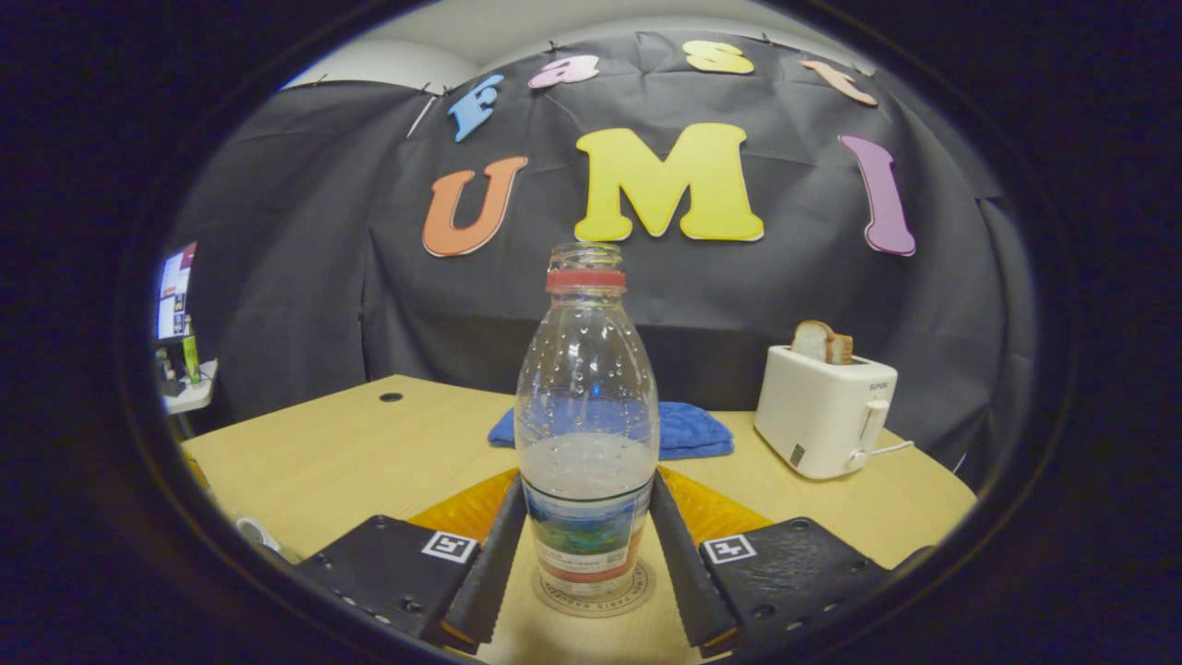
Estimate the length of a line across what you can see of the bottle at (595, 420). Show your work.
Actual size ≈ 5.3 cm
Edge pixels: (514, 420), (658, 420)
Apparent size = 658 - 514 = 144 px
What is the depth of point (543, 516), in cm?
10.0
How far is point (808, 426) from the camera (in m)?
0.275
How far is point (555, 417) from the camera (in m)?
0.096
